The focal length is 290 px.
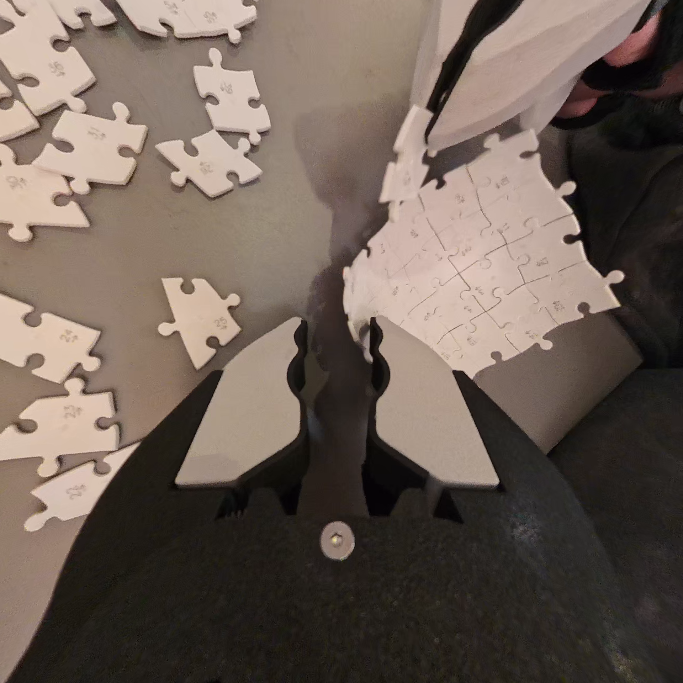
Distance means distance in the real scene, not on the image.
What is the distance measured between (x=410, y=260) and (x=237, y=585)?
0.434 ft

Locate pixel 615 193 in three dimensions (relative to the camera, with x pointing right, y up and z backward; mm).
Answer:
(207, 112, -216)

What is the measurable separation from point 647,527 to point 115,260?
0.303 m

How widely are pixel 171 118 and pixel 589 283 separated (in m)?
0.198

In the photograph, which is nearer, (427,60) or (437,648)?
(437,648)

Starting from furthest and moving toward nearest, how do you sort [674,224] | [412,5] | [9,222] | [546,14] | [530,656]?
[674,224] > [412,5] > [9,222] > [546,14] > [530,656]

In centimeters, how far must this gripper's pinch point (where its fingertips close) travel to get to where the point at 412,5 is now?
20.3

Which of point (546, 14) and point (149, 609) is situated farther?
point (546, 14)

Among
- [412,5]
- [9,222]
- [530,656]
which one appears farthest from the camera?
[412,5]

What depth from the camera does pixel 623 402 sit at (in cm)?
23.3

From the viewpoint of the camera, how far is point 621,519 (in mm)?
169

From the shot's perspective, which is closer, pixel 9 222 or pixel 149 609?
pixel 149 609

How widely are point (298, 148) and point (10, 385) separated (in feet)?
0.519

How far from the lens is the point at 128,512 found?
2.22 inches

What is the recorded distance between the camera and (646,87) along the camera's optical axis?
0.099 m

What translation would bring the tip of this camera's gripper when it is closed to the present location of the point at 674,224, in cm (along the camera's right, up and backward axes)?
(23.6, 7.2, -5.8)

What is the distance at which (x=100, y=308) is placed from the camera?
0.381 ft

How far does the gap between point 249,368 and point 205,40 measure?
6.13 inches

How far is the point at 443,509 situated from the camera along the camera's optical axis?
0.206 ft

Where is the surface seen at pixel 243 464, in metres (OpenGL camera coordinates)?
(-0.022, -0.028, -0.065)

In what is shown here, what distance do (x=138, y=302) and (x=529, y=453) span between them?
0.147 m

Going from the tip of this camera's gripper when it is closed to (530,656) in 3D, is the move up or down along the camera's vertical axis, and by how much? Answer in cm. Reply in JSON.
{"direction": "down", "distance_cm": 5.1}

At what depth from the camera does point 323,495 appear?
0.491 feet

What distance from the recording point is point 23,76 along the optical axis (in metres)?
0.108

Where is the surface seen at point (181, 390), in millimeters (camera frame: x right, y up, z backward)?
(-70, -22, -126)

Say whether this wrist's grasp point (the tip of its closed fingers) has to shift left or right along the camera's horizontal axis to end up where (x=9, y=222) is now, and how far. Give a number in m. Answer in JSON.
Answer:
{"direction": "left", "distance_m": 0.121}

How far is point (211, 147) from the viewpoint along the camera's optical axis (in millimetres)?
130
